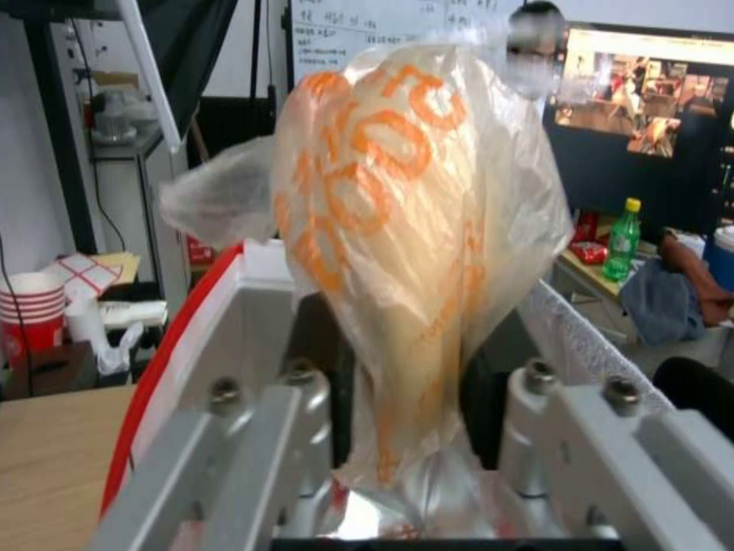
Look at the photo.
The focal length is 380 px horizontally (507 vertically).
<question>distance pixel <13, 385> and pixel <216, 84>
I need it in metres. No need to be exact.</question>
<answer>The distance is about 1.90 m.</answer>
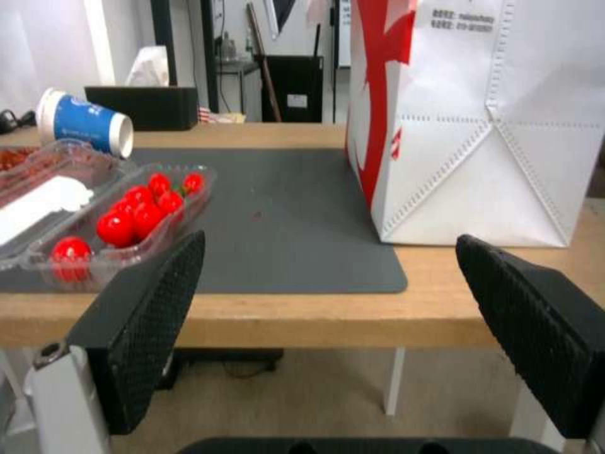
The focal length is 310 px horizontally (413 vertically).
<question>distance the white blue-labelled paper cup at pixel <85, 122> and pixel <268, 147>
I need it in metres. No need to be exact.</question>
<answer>The distance is about 0.31 m.</answer>
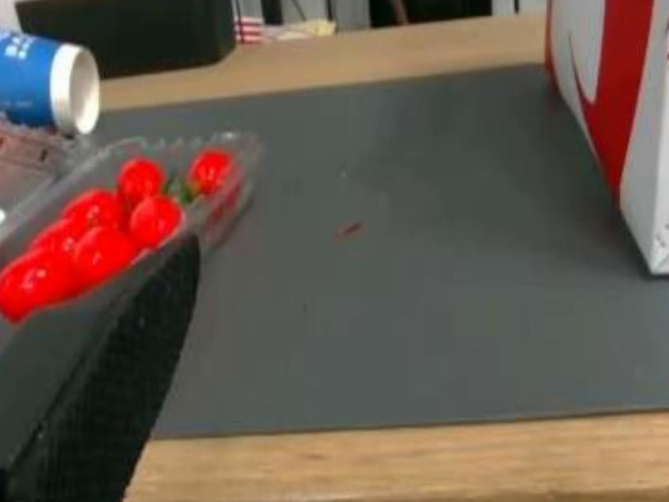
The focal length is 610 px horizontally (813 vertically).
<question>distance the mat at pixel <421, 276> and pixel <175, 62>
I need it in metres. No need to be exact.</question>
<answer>The distance is about 0.56 m.</answer>
